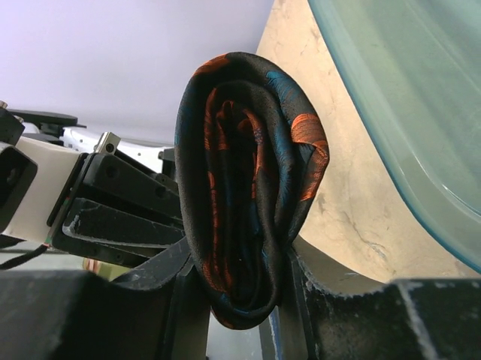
Q1. I'm trying to figure out where the translucent teal lid is compared to the tips of the gripper fingers. Can you give me x, y, z in inches? The axes follow the camera: x right, y down, z forward.
A1. [4.9, -4.6, 2.9]

